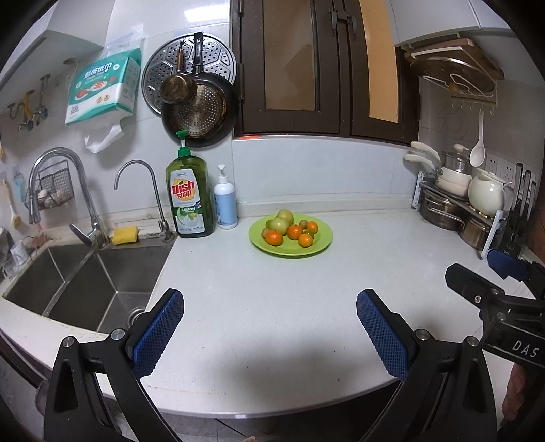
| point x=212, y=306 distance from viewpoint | 13.9 inches |
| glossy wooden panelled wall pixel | no glossy wooden panelled wall visible |
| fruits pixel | x=290, y=228 |
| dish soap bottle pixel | x=189, y=201 |
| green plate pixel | x=320, y=243 |
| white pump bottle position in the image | x=225, y=204 |
